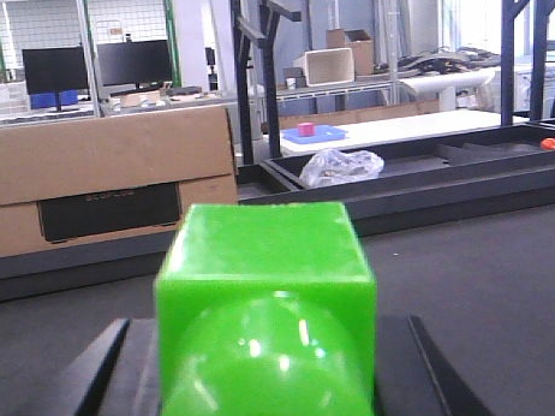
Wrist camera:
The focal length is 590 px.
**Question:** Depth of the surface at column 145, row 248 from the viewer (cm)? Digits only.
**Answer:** 101.3

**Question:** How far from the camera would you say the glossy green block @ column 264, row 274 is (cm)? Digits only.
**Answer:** 8.9

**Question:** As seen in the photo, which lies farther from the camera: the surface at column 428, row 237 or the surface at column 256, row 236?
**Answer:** surface at column 428, row 237

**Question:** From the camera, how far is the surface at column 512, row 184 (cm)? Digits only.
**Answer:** 119.5

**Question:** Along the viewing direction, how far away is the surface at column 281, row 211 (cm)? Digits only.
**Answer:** 11.5

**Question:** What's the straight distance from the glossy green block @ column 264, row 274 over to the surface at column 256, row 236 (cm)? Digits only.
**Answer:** 1.5

